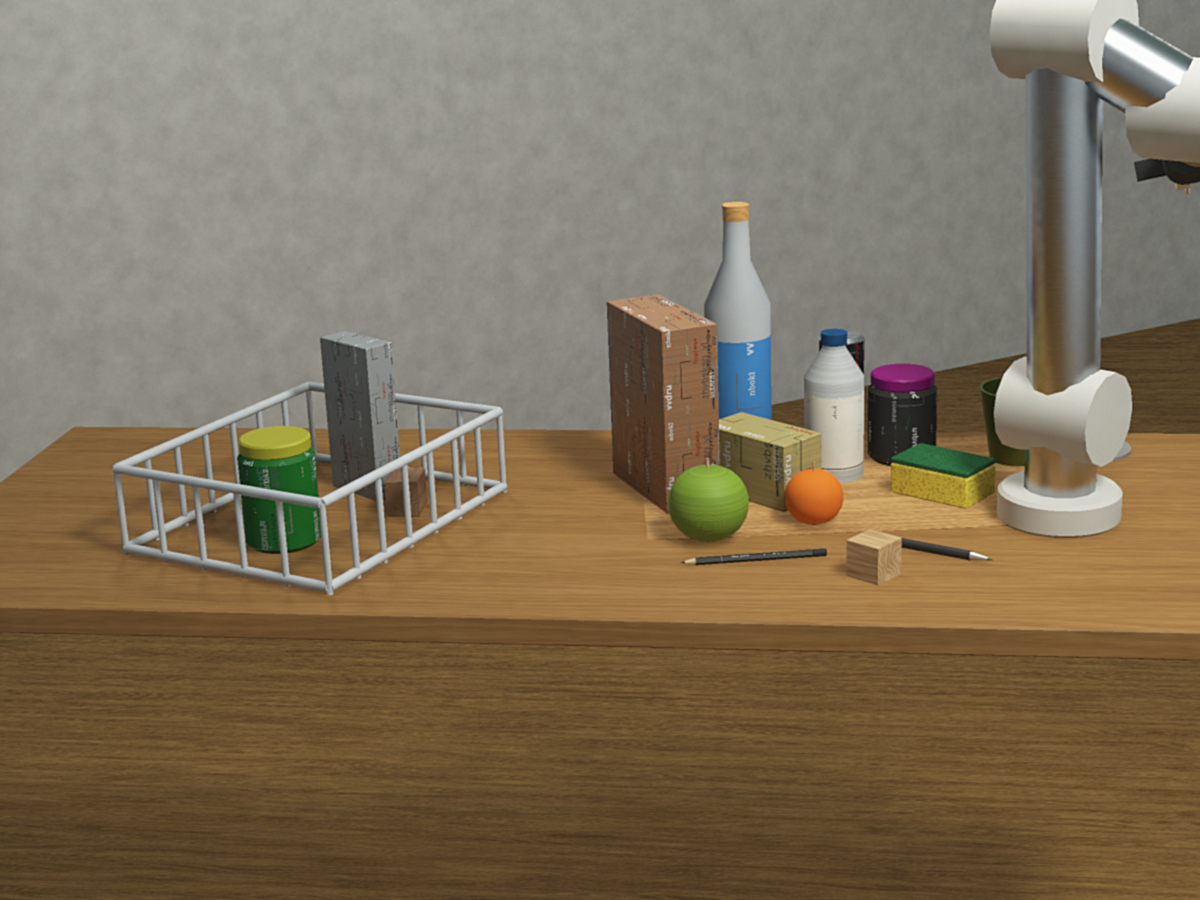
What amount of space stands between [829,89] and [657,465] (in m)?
3.528

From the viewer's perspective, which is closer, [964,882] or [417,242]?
[964,882]

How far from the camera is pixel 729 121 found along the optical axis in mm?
5224

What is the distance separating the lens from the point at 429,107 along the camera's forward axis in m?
4.792

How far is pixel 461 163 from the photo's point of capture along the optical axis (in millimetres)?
4874

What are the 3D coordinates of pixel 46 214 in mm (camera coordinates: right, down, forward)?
(-1303, -554, 4408)

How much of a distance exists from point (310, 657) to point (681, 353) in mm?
2167

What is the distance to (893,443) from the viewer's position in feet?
7.017

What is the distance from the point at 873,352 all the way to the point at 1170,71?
3945mm

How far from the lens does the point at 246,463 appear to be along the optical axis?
6.365ft

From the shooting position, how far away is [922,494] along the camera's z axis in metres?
2.044

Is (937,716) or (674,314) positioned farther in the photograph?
(937,716)

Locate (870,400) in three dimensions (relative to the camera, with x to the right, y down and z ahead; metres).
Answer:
(0.311, -0.057, 2.150)

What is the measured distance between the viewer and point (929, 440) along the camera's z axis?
2.146m

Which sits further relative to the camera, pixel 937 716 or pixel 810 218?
pixel 810 218

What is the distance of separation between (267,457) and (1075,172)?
85.7 cm

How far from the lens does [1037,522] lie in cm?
192.3
